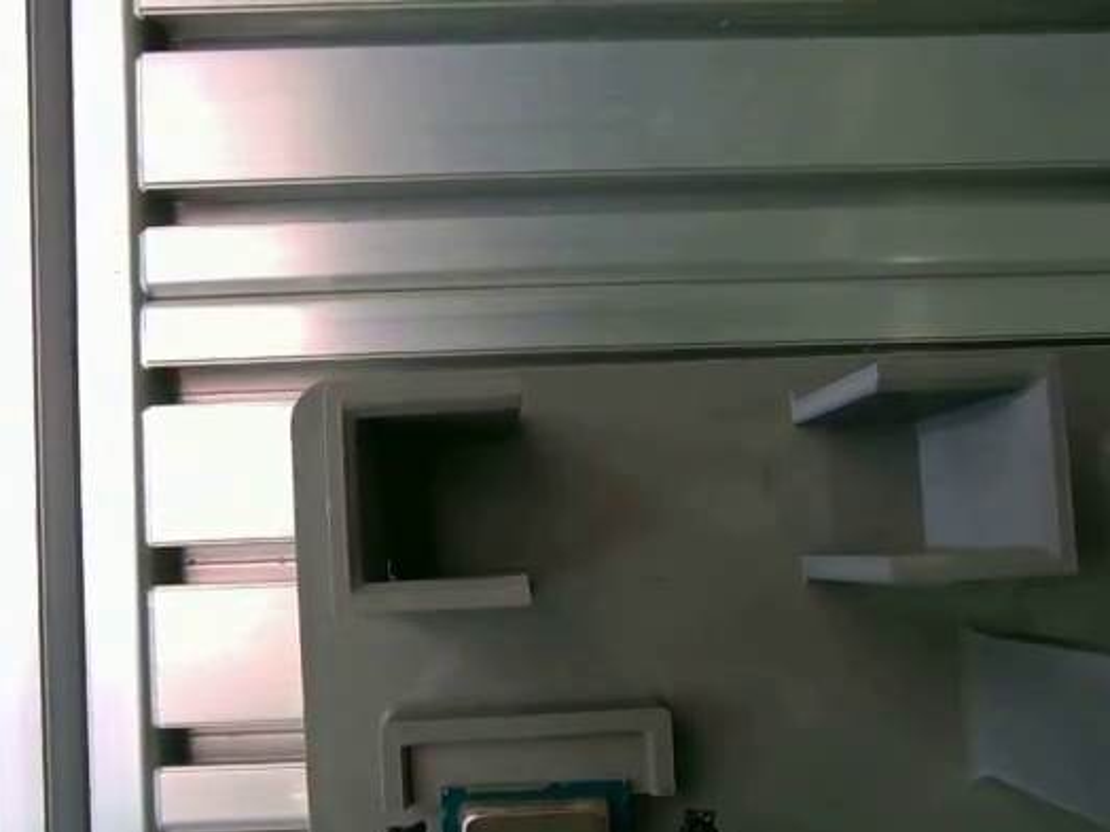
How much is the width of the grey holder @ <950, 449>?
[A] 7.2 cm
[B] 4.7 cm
B
